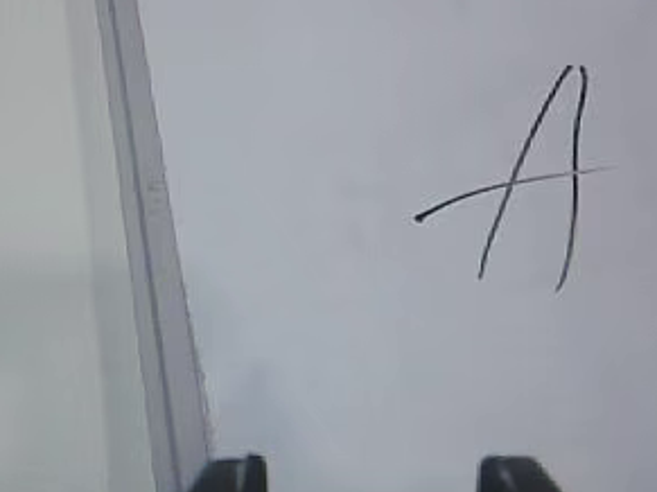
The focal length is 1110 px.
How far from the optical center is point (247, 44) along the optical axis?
1.496 feet

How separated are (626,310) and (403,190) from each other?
9.0cm

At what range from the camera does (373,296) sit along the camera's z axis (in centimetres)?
37.2

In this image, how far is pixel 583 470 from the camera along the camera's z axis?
32.6cm

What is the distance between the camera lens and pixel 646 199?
38.4 cm

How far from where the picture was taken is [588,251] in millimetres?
374

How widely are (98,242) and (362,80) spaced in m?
0.120

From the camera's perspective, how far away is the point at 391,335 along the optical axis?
0.362m

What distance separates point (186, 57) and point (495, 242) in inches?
6.16

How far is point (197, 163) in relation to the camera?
418 mm

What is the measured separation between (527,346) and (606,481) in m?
0.051

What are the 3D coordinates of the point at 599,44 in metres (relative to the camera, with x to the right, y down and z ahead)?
(0.106, -0.079, 0.434)

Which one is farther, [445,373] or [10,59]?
[10,59]

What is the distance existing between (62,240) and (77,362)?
0.176ft

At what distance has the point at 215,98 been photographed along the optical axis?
438mm

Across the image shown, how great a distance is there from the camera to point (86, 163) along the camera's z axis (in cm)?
42.6

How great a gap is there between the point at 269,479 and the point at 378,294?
7.4 cm

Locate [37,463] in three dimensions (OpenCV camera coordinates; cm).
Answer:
(-9.1, 6.8, 34.9)

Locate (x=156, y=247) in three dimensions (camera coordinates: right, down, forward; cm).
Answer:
(-6.1, 0.0, 39.6)
